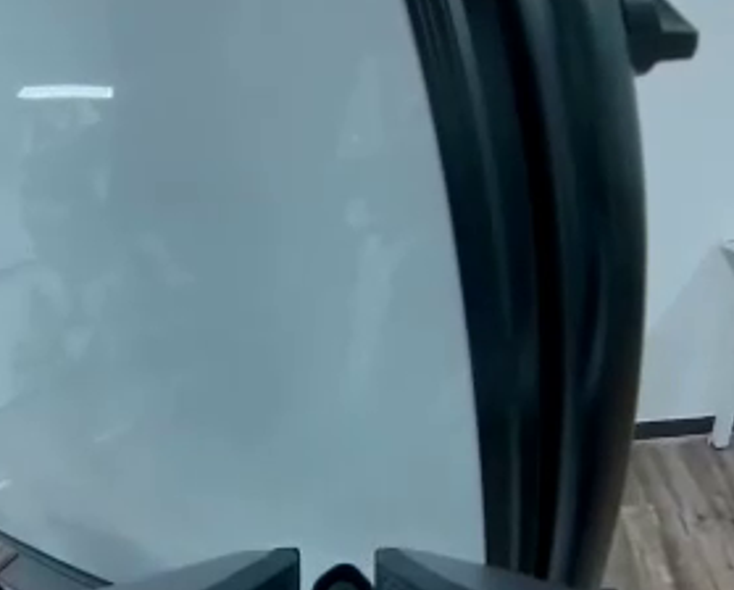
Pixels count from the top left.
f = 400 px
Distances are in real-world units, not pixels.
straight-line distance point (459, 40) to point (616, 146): 0.039 meters.
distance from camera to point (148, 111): 0.109 meters.
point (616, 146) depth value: 0.072 meters.
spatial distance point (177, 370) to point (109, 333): 0.036 meters.
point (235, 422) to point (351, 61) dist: 0.123 meters.
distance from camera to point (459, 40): 0.081 meters.
